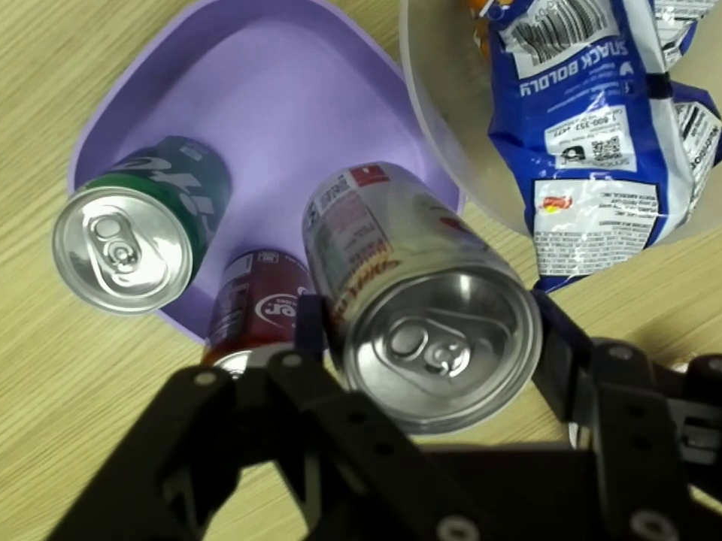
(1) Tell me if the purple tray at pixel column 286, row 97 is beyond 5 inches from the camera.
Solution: Yep
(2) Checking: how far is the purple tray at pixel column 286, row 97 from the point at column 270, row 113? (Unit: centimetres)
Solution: Close to 1.2 centimetres.
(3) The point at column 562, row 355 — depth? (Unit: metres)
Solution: It's 0.139 metres away.
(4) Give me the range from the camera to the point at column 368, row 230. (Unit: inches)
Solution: Estimated at 6.3 inches.
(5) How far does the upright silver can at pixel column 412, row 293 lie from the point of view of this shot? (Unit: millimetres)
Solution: Maybe 138 millimetres.
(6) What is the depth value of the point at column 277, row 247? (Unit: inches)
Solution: The depth is 12.8 inches.
